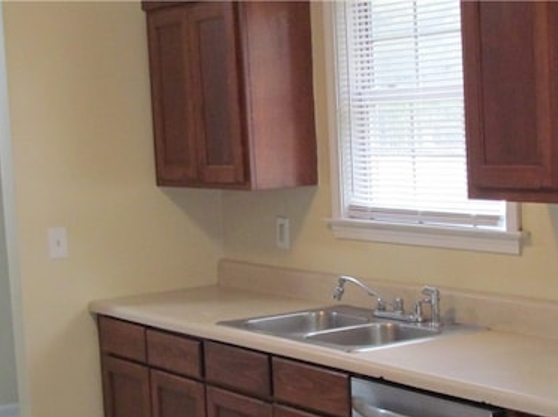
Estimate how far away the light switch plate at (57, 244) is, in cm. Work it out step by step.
Edge pixels: (56, 227), (59, 258)
True span ≈ 11.7 cm
Apparent span = √((59 − 56)² + (258 − 227)²) = 31 px
Focal length ≈ 1240 px
Distance = focal length × true span / apparent span = 1240 × 11.7 / 31 = 468.0 cm
